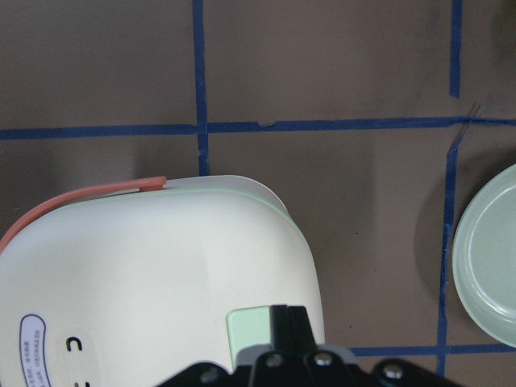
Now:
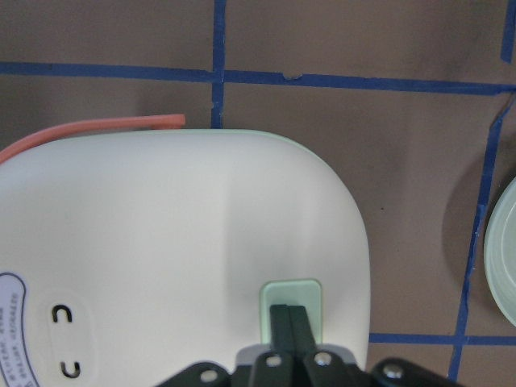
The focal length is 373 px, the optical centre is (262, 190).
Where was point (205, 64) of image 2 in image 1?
[190, 119]
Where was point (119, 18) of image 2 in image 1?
[116, 87]
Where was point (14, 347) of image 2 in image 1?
[38, 372]
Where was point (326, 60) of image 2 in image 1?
[294, 108]
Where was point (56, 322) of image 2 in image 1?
[69, 351]
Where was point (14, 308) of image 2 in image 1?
[37, 341]
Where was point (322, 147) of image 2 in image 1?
[298, 182]
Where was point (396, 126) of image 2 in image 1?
[362, 160]
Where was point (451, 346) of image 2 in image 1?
[434, 356]
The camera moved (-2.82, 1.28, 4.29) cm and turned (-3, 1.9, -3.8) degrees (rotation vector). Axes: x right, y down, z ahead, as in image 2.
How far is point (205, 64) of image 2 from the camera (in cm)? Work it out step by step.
Match in image 1: (190, 119)
Lens distortion: small
Without the rotation = (190, 119) rotated by (3, -1.9, 3.8) degrees = (182, 93)
Parallax in y = 93 - 64 = 29 px
Pixels from centre = 93 - 190 = -97 px
Depth = (focal length × move down - pixels from centre × move ahead) / parallax = (373 × 1.28 - (-97) × 4.29) / 29 = (477.44 - (-416.13)) / 29 = 893.57 / 29 = 30.8 cm
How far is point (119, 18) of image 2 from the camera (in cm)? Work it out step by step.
Match in image 1: (116, 87)
Lens distortion: small
Without the rotation = (116, 87) rotated by (3, -1.9, 3.8) degrees = (107, 54)
Parallax in y = 54 - 18 = 36 px
Pixels from centre = 54 - 190 = -136 px
Depth = (focal length × move down - pixels from centre × move ahead) / parallax = (373 × 1.28 - (-136) × 4.29) / 36 = (477.44 - (-583.44)) / 36 = 1060.88 / 36 = 29.5 cm
